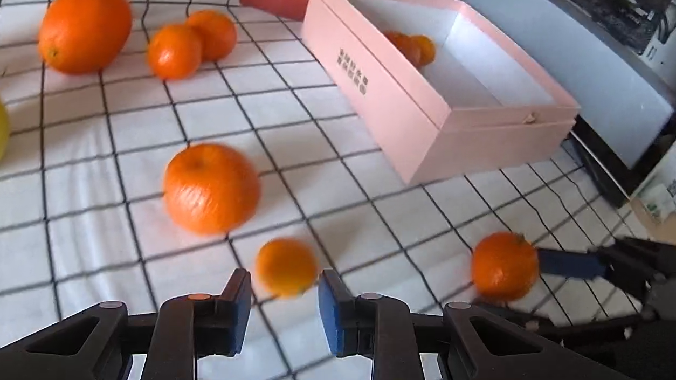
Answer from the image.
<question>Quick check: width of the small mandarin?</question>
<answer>31 mm</answer>
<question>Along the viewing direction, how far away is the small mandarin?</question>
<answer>186 mm</answer>
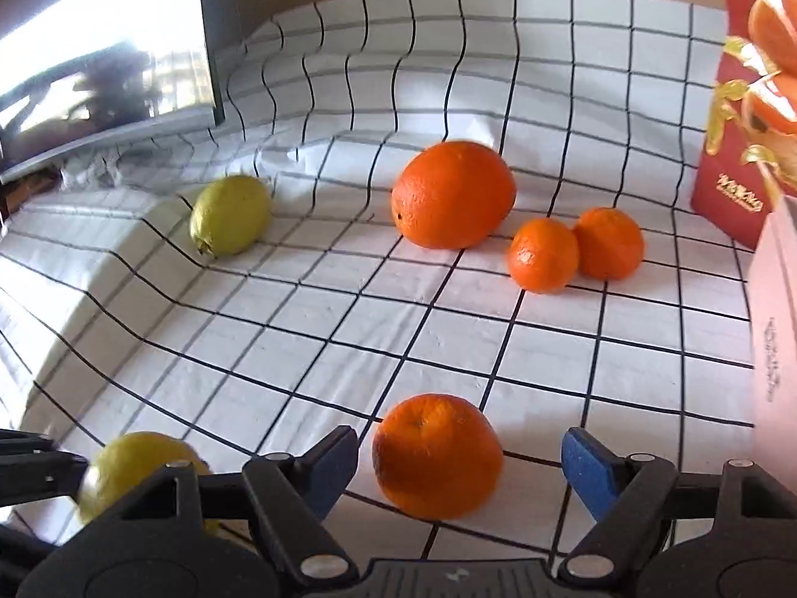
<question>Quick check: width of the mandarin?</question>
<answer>48 mm</answer>
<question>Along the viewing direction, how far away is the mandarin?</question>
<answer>149 mm</answer>
